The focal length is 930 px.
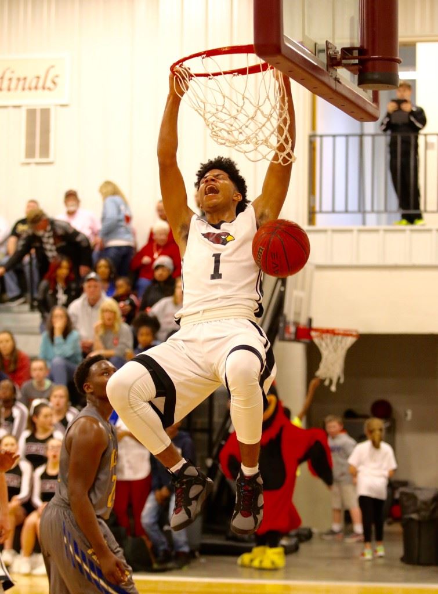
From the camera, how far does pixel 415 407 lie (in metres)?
15.6

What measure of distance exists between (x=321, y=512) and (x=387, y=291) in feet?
11.1

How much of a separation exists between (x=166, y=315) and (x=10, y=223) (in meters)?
5.39

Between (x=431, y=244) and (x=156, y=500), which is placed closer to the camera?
(x=156, y=500)

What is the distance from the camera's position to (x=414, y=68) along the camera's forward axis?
14.3 m

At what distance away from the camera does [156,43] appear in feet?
49.8

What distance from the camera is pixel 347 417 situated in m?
15.4

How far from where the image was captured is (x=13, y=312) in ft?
43.8

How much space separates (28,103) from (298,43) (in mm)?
12054

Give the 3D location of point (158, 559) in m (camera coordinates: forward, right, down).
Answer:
(9.49, -0.62, 2.67)

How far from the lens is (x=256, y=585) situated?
896cm

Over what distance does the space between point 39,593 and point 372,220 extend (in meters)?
9.20

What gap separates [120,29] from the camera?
15.4 metres

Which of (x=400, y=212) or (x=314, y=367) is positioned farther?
(x=314, y=367)

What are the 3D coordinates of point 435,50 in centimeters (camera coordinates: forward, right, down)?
(1424, 330, -376)

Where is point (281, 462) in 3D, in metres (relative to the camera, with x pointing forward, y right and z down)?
(9.73, 0.65, 1.72)

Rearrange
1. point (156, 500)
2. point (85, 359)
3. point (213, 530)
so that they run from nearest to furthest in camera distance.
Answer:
point (85, 359)
point (156, 500)
point (213, 530)

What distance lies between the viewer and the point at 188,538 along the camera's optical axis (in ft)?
33.0

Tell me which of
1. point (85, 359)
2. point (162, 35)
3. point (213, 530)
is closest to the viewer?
point (85, 359)

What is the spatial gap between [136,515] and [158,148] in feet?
18.5

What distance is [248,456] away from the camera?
4453mm

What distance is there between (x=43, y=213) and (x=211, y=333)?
343 inches

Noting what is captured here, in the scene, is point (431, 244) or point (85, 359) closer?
point (85, 359)
